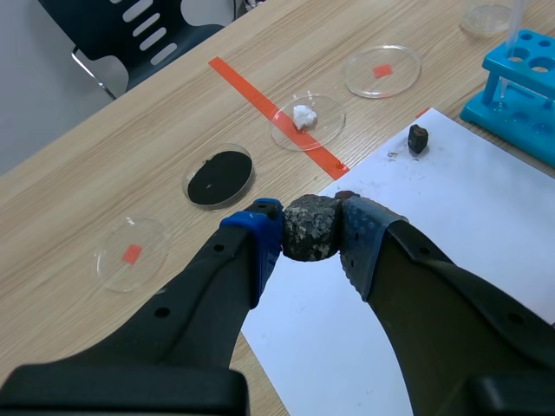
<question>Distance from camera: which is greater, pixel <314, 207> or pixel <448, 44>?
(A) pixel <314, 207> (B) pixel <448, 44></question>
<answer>B</answer>
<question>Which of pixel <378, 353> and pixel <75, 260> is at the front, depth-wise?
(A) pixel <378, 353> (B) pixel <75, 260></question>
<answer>A</answer>
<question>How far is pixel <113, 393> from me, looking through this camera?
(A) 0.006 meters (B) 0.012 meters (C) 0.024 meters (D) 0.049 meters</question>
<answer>D</answer>
